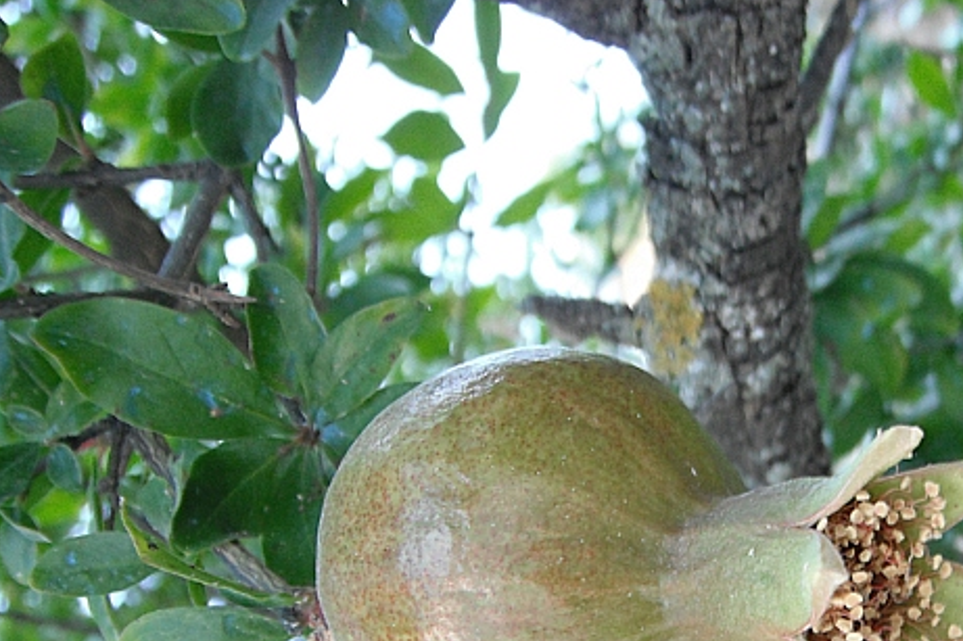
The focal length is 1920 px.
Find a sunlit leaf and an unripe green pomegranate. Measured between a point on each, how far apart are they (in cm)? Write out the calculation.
Sunlit leaf: at (157, 368), depth: about 28.1 cm
Unripe green pomegranate: at (629, 587), depth: about 25.9 cm
Offset across the image: about 7.7 cm
Depth offset = 28.1 - 25.9 = 2.2 cm
Distance = sqrt(offset across the image^2 + depth offset^2) = sqrt(7.7^2 + 2.2^2) = 8.0 cm
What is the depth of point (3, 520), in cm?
30.7
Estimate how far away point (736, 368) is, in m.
0.331
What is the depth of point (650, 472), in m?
0.264
